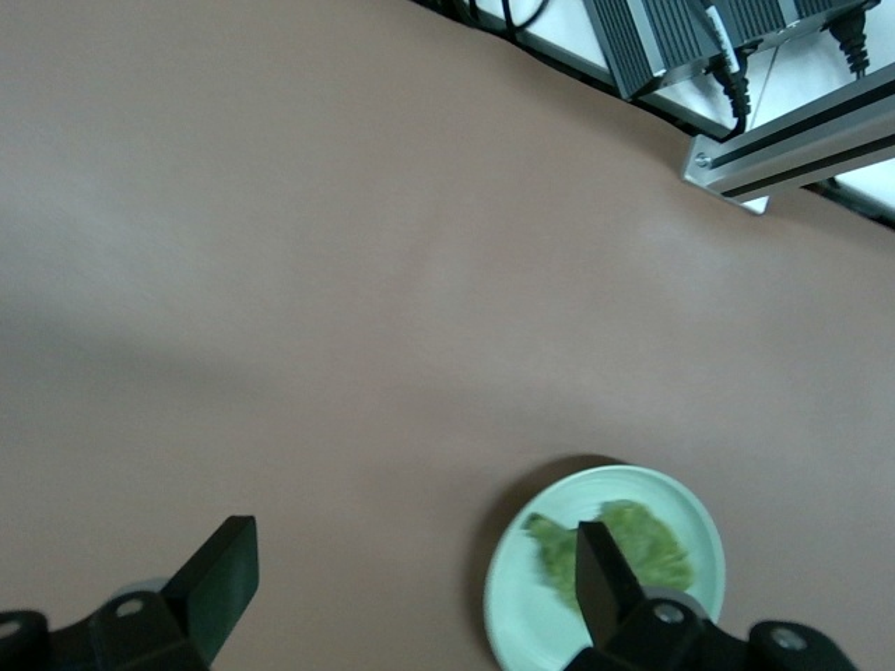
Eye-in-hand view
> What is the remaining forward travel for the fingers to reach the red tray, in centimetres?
not in this picture
> Find the lettuce. Give the pixel, then the depth in centimetres.
<649, 547>, 44.0 centimeters
